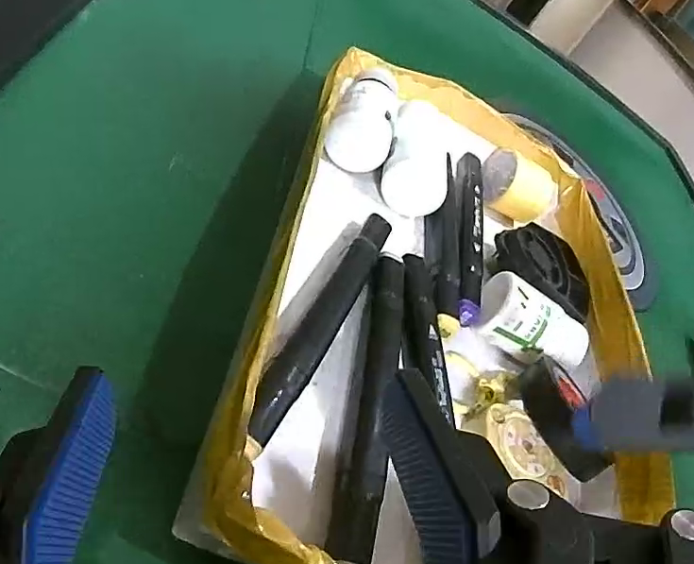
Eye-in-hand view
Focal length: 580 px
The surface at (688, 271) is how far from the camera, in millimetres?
~566 millimetres
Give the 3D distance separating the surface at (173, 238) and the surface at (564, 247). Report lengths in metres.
~0.225 metres
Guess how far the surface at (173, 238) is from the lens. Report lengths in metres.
~0.212 metres
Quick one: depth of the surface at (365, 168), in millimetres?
~275 millimetres
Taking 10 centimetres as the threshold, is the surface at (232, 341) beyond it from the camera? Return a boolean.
true
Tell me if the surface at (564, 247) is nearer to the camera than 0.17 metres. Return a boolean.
false
